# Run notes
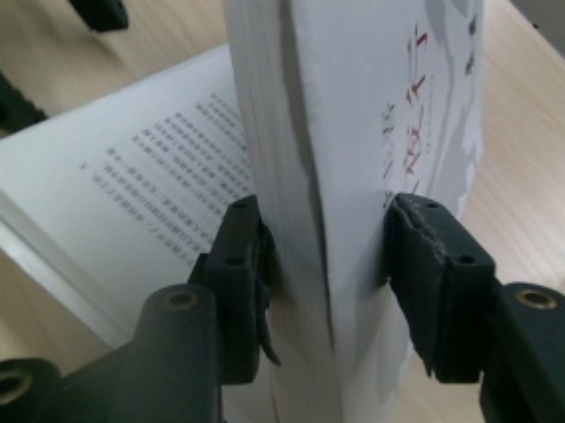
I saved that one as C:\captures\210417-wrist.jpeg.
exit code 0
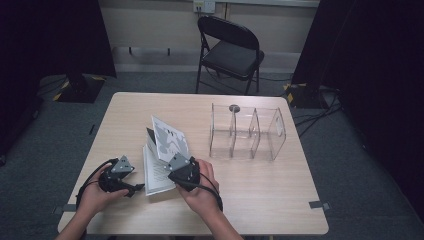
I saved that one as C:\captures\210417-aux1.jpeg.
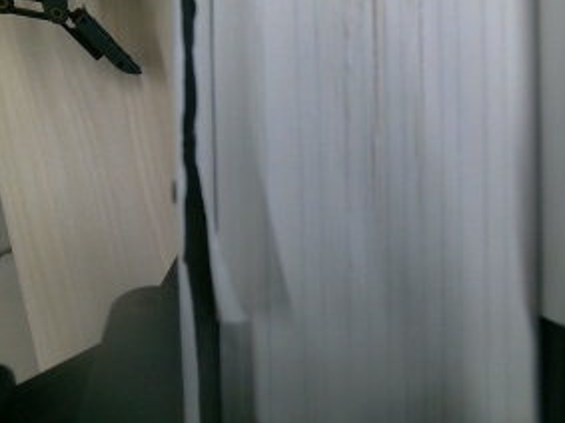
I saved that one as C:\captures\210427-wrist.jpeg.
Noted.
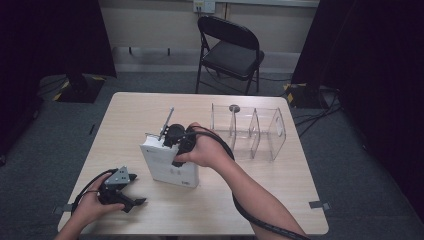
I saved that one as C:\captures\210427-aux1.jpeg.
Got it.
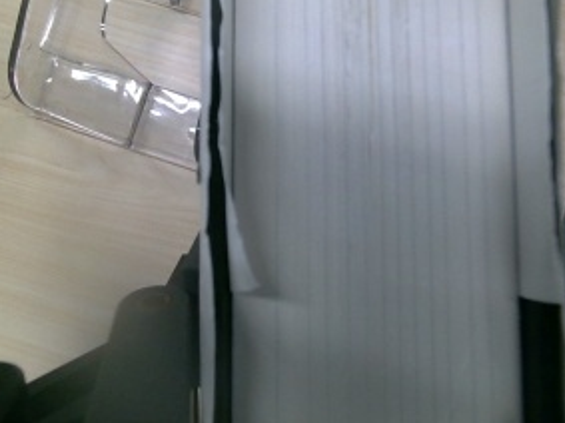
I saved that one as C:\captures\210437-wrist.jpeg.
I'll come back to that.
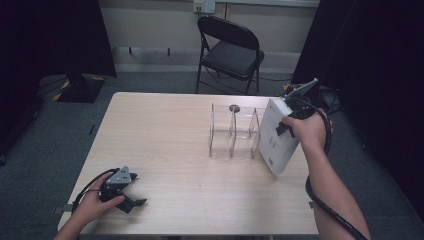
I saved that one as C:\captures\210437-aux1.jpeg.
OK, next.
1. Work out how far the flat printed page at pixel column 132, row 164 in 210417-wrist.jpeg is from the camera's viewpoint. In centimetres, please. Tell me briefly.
Its depth is about 19.8 cm.
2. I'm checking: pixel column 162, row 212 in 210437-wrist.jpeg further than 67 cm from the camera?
No
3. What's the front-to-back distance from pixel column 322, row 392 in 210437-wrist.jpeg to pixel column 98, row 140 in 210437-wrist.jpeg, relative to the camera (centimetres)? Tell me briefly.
By about 23.0 cm.
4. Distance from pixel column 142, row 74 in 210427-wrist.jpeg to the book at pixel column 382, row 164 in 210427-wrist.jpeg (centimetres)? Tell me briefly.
Close to 22.1 cm.
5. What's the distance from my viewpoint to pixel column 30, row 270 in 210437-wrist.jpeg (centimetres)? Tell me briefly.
That's 30.4 cm.
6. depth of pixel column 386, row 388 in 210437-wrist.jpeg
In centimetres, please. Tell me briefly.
Its depth is about 6.8 cm.
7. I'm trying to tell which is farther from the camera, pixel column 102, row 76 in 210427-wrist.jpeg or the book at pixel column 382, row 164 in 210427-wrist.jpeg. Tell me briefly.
Pixel column 102, row 76 in 210427-wrist.jpeg lies farther out.
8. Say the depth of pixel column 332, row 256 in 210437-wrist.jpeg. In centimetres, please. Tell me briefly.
About 6.9 cm from the camera.
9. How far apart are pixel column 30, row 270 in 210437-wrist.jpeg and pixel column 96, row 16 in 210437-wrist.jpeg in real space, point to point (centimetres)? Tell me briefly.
About 18.1 cm, straight-line.
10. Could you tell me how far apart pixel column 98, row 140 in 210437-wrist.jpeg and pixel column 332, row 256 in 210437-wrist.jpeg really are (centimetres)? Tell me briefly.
Roughly 27.1 cm.
